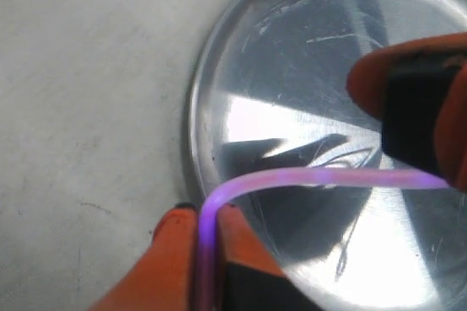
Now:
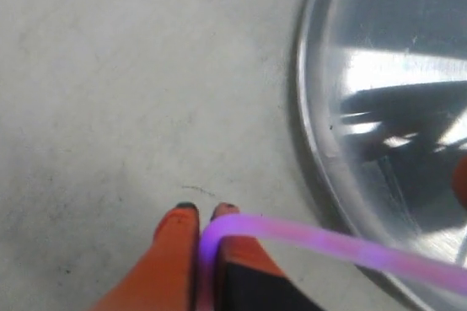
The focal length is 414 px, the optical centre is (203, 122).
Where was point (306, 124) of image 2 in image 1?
[193, 154]
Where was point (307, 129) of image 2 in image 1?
[194, 158]
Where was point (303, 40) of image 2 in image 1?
[196, 86]
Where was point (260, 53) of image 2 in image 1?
[160, 92]
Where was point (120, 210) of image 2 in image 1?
[18, 223]
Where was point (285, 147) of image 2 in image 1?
[175, 172]
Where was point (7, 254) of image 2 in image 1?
out of view
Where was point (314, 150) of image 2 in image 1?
[199, 176]
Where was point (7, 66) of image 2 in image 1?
out of view
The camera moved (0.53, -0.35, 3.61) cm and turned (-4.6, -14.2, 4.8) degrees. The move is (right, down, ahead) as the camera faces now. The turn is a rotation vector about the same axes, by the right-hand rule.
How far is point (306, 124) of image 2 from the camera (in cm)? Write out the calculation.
In image 1: (193, 154)
Lens distortion: small
Without the rotation = (193, 154) rotated by (4.6, 14.2, -4.8) degrees = (298, 117)
Shift in x = 298 - 306 = -8 px, too small to triangulate
Depth by eye ≈ 19.6 cm
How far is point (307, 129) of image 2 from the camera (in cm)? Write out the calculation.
In image 1: (194, 158)
Lens distortion: small
Without the rotation = (194, 158) rotated by (4.6, 14.2, -4.8) degrees = (300, 121)
Shift in y = 121 - 129 = -8 px, too small to triangulate
Depth by eye ≈ 19.5 cm
